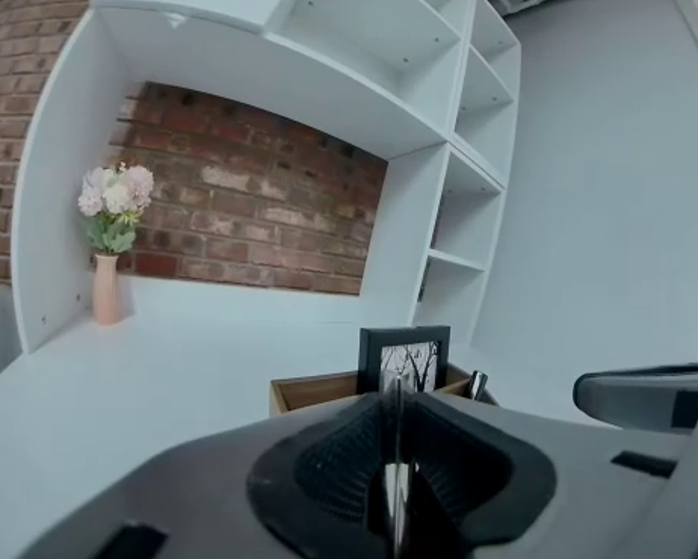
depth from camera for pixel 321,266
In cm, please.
Around 70.2 cm.

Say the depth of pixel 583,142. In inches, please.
14.8 in or so.

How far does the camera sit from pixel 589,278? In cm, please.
Looks like 38.0 cm.

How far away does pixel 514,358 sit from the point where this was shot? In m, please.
0.518 m from the camera.

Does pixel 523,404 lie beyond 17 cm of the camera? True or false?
true

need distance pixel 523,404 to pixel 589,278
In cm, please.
Somewhere around 36.4 cm.

